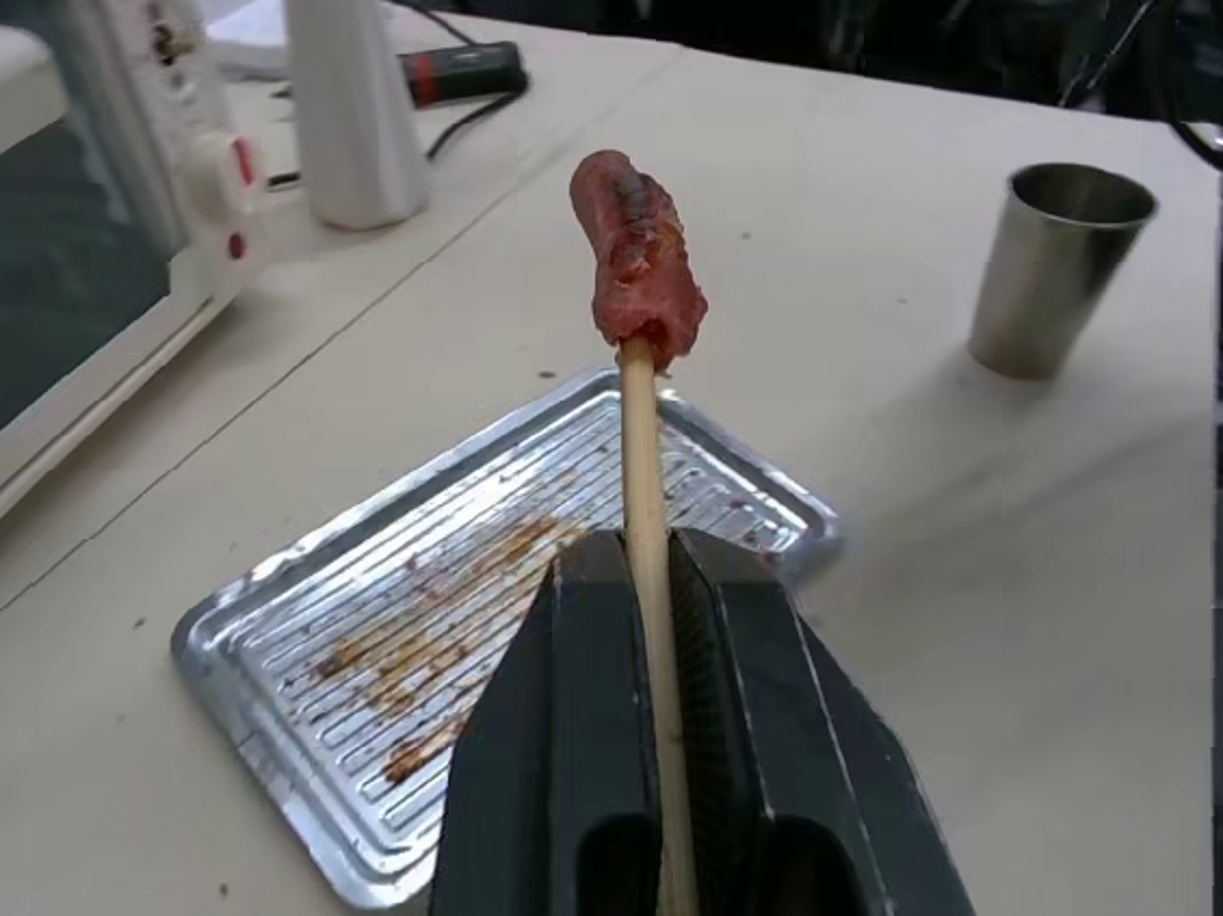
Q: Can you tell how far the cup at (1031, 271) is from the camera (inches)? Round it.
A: 14in
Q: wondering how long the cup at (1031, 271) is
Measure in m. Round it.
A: 0.10m
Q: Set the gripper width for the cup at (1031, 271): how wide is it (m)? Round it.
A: 0.05m
